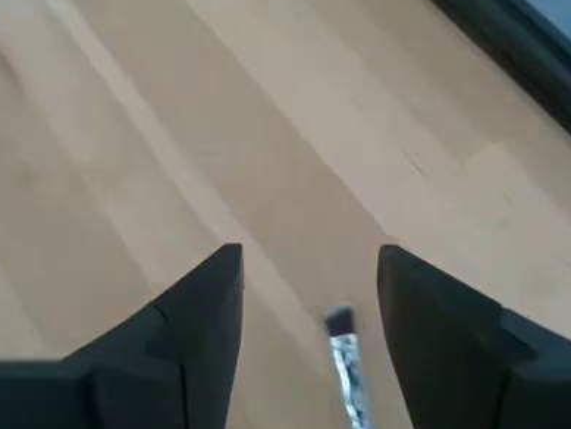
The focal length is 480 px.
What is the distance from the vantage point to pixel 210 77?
0.22 metres

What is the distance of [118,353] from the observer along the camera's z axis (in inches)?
2.41

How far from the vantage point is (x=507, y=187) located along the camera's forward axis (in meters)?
0.20

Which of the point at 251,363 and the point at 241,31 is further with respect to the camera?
the point at 241,31

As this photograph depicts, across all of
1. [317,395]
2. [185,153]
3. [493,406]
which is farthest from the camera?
[185,153]

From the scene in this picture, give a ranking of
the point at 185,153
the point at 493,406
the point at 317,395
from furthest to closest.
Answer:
the point at 185,153 > the point at 317,395 > the point at 493,406

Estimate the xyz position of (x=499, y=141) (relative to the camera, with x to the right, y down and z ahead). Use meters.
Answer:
(0.093, -0.032, 0.212)

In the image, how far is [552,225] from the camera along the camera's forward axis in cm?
20.1

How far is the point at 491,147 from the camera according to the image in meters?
0.21

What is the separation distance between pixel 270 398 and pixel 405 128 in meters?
0.13

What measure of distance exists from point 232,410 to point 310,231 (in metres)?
0.07

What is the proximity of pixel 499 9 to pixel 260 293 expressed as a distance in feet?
0.55

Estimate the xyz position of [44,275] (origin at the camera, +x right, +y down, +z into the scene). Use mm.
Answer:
(-100, 25, 196)

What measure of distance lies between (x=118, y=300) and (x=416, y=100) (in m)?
0.15

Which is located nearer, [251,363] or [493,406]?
[493,406]

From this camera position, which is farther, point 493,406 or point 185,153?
point 185,153

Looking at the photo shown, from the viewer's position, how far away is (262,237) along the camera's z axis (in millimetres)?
200

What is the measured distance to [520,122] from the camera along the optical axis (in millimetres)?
214

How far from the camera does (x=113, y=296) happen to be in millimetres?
194

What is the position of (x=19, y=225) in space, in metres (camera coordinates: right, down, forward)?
(-0.114, 0.005, 0.201)

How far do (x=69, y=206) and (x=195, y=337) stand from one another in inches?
6.34

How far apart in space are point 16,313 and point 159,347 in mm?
160

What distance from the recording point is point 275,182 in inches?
8.14
